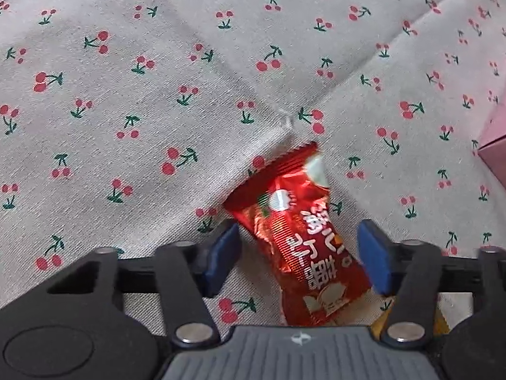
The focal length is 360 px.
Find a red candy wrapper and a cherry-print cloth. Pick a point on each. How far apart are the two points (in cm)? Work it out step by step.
Red candy wrapper: at (282, 204), depth ~ 15.3 cm
Cherry-print cloth: at (228, 28), depth ~ 19.4 cm
Difference across the image ~ 9.7 cm
Depth difference = 19.4 - 15.3 = 4.1 cm
Distance = sqrt(difference across the image**2 + depth difference**2) = sqrt(9.7**2 + 4.1**2) = 10.5 cm
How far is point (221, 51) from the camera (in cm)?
18.7
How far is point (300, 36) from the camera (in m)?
0.21
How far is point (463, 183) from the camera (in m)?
0.21
